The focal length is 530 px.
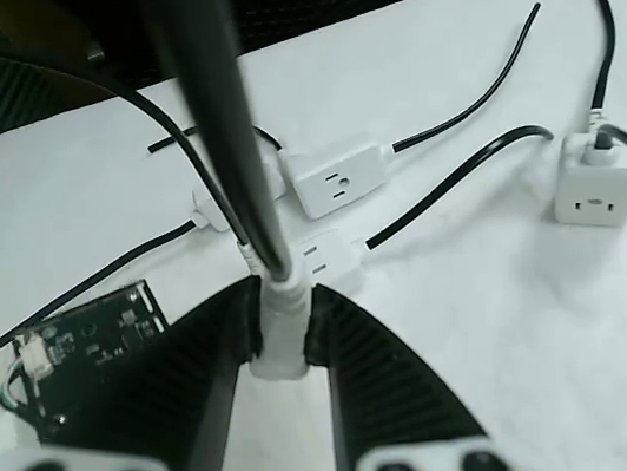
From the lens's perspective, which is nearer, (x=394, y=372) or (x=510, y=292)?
(x=394, y=372)

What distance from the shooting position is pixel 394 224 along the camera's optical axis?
0.263 metres

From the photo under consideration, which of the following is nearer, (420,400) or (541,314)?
(420,400)

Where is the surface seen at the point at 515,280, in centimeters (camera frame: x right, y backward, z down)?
(8.8, -23.9, 1.9)

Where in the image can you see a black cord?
(205,100)

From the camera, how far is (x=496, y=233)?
0.254 m

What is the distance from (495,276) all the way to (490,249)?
0.014 meters

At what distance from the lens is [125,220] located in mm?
362

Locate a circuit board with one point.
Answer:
[86, 332]

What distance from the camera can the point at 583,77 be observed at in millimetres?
288

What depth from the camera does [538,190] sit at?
0.850ft

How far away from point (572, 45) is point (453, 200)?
0.386ft

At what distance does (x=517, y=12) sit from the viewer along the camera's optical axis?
1.092 feet

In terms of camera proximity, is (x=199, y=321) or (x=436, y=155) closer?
(x=199, y=321)

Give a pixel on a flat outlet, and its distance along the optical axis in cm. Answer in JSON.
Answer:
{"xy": [336, 177], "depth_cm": 27.6}

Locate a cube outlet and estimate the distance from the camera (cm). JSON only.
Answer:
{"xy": [594, 195], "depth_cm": 21.7}

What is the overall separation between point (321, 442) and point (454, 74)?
0.724ft

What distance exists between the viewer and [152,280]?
1.052 ft

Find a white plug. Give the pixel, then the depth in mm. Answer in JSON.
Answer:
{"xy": [282, 344], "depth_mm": 126}

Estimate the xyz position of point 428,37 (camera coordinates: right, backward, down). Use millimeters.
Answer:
(75, -350, -129)

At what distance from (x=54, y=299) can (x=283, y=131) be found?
178 millimetres

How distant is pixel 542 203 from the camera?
255 millimetres
